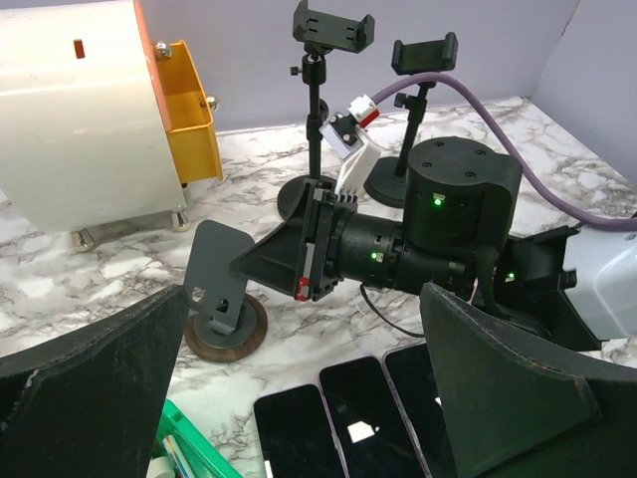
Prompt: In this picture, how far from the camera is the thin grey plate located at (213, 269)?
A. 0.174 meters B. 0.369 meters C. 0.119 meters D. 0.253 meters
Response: B.

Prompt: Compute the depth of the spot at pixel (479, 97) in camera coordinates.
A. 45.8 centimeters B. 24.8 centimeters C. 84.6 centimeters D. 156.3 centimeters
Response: C.

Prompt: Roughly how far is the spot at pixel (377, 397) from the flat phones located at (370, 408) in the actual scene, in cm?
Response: 1.4 centimeters

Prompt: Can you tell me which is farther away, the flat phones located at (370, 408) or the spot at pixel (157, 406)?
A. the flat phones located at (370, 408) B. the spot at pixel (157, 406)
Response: A.

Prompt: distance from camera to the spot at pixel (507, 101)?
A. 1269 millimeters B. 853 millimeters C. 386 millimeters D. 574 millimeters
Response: B.

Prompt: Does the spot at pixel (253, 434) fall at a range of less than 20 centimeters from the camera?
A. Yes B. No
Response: B.

